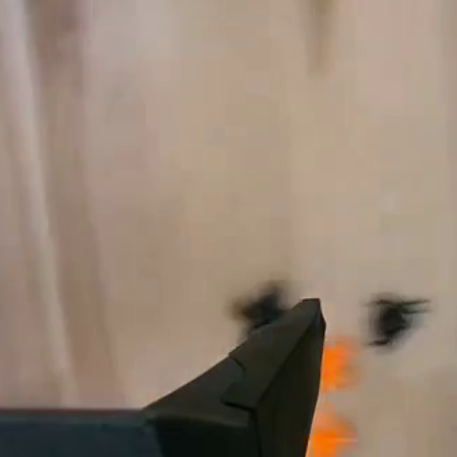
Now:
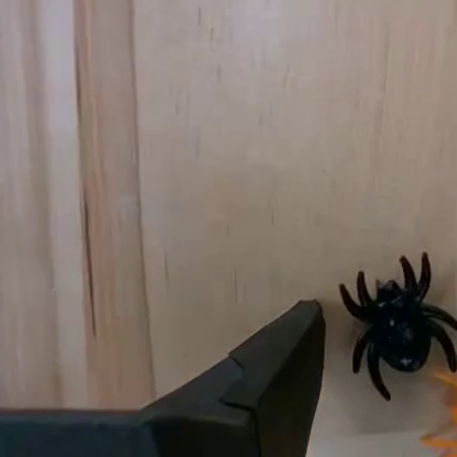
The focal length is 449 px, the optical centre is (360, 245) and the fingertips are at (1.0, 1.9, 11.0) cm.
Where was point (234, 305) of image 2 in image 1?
[166, 310]
